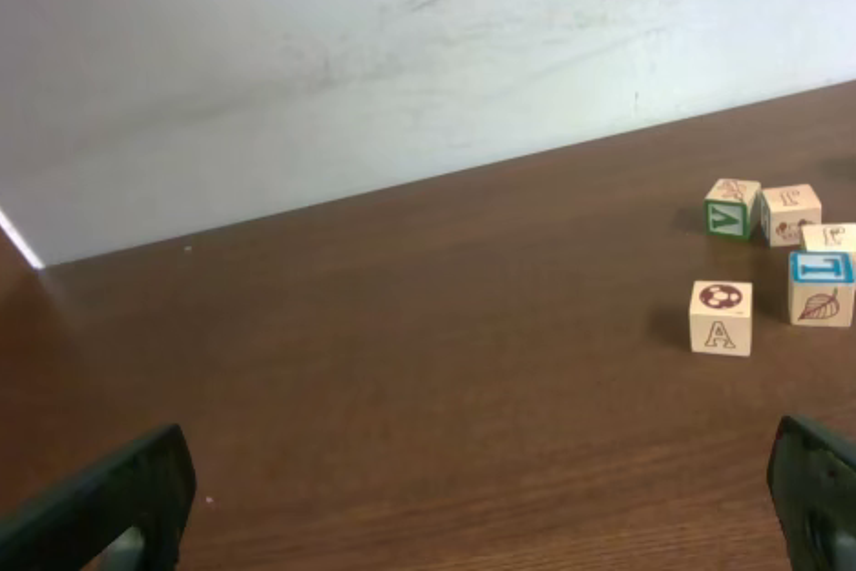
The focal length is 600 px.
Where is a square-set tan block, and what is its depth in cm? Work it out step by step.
Pixel: (721, 298)
Edge pixels: (720, 281), (720, 352)
Apparent size = 352 - 281 = 71 px
True size ≈ 3.9 cm
Distance = focal length · true size / apparent size = 600 · 3.9 / 71 = 33.0 cm
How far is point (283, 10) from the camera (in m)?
0.550
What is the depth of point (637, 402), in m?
0.314
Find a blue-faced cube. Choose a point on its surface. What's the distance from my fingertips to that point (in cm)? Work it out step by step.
Where the fingertips would meet: pixel (478, 453), depth ≈ 9.5 cm
Blue-faced cube: pixel (822, 278), depth ≈ 31.5 cm
Ahead = object depth - fingertip depth = 31.5 - 9.5 = 22.0 cm
Right of the fingertips ≈ 18.1 cm
Down from the fingertips ≈ -1.5 cm
Total distance = √(ahead² + right² + down²) = √(22.0² + 18.1² + (-1.5)²) = 28.5 cm
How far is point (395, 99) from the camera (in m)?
0.596
